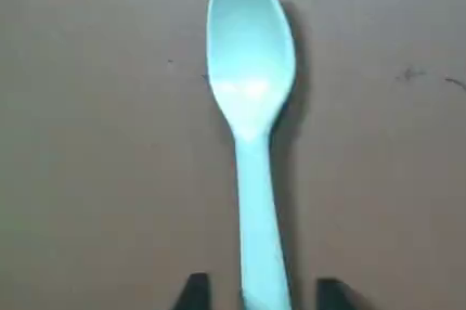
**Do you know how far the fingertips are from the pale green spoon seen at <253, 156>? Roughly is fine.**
53 mm.

